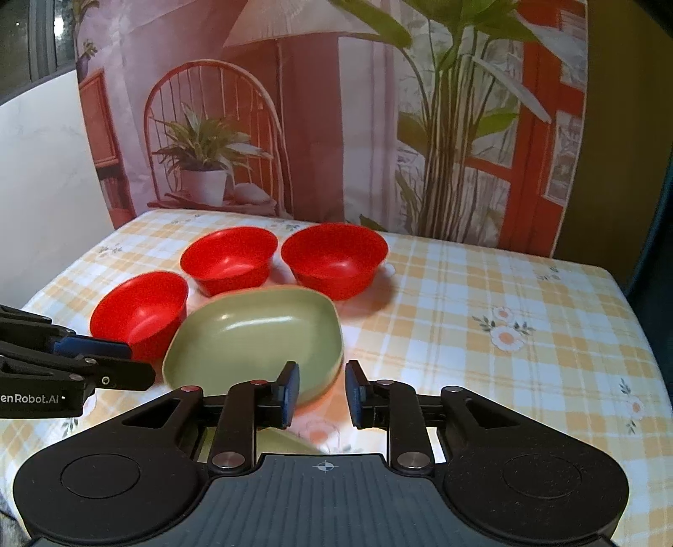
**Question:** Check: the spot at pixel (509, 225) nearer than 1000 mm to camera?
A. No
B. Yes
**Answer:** B

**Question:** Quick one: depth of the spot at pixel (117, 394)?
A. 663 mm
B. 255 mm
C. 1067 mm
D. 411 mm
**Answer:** B

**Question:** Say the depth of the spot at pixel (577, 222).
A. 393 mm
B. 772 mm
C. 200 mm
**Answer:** A

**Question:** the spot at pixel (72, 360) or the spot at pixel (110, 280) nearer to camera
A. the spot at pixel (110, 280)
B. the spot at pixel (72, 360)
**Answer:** B

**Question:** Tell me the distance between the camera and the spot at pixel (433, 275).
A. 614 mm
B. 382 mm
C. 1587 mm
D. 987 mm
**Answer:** B

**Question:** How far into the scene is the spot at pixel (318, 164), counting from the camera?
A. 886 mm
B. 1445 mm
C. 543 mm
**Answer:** C

